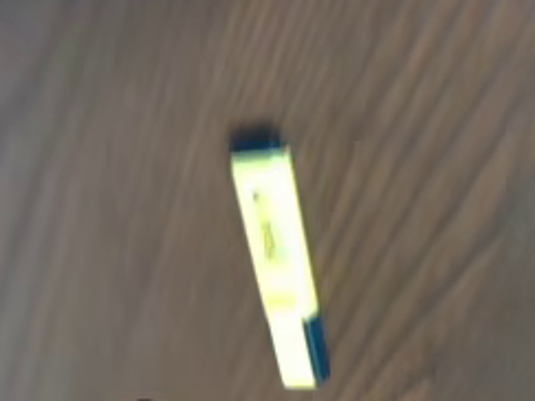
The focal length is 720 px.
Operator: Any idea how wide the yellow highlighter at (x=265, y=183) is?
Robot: 2.5 cm
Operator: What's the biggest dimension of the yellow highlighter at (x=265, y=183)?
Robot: 11.7 cm
